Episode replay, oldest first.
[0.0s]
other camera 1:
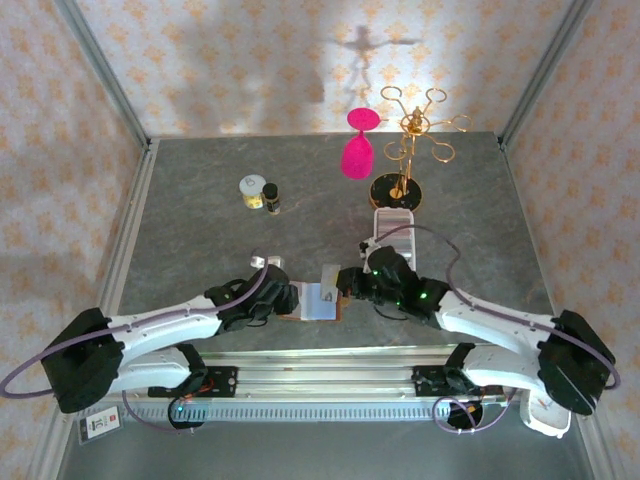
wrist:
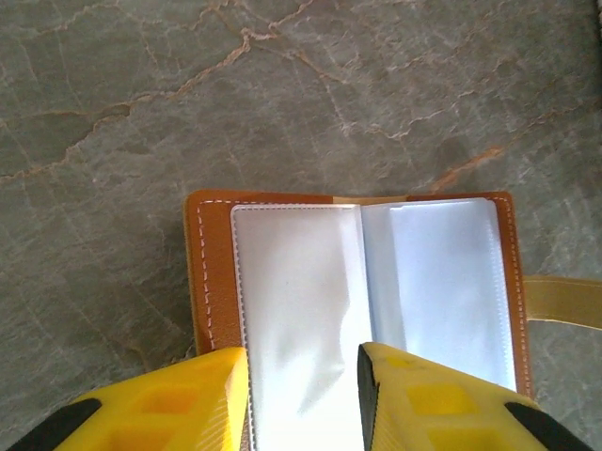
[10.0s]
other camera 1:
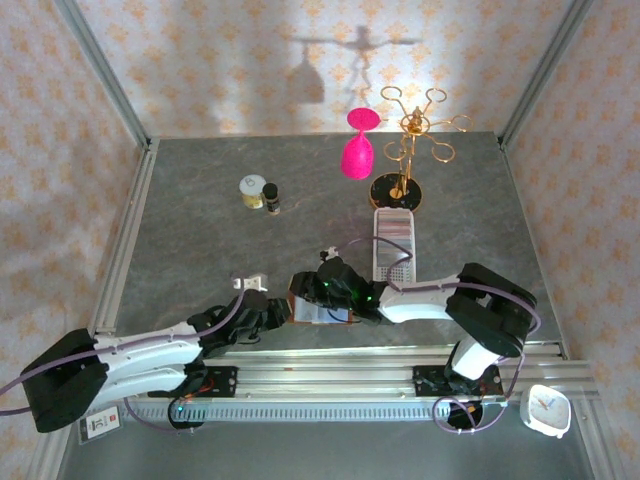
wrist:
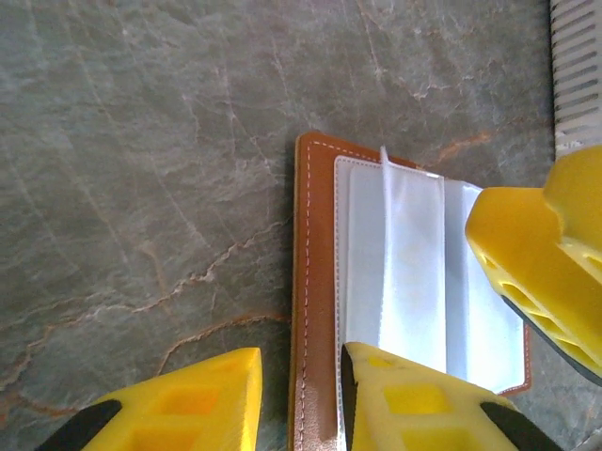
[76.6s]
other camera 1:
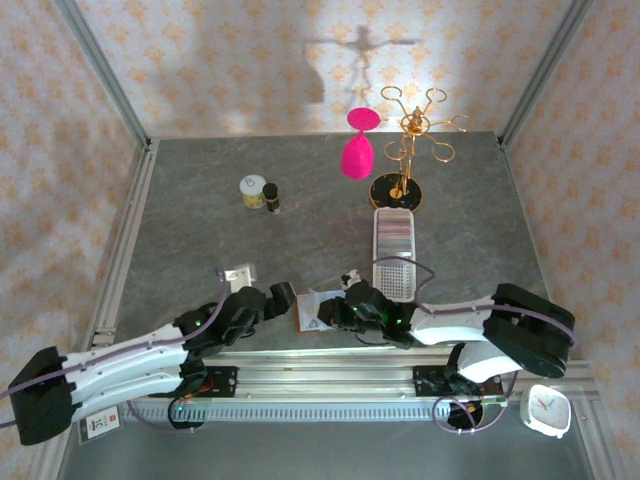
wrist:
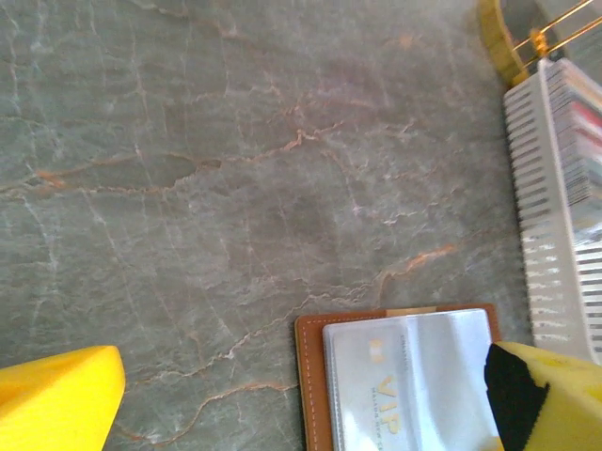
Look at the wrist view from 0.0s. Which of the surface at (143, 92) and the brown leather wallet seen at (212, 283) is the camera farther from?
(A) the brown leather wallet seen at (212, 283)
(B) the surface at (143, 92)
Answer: (B) the surface at (143, 92)
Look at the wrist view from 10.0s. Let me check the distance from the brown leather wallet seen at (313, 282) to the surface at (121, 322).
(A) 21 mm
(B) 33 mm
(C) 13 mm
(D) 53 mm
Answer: (D) 53 mm
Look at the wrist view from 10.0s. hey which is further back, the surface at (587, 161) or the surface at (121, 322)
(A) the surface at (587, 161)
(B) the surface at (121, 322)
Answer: (B) the surface at (121, 322)
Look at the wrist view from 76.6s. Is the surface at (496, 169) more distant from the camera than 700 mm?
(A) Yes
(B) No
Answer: (B) No
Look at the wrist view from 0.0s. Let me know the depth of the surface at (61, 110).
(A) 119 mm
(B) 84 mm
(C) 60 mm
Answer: (A) 119 mm
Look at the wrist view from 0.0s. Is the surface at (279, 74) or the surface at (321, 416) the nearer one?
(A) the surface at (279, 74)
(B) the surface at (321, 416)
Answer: (B) the surface at (321, 416)
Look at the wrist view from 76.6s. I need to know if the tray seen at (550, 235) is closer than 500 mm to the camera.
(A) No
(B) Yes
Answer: (B) Yes
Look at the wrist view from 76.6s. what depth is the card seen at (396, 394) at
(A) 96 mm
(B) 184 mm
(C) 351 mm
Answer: (B) 184 mm
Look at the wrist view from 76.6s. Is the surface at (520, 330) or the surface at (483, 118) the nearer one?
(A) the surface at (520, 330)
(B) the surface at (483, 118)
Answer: (A) the surface at (520, 330)
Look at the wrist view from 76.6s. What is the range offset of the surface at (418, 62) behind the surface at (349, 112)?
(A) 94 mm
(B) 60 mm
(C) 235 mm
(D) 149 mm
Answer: (B) 60 mm
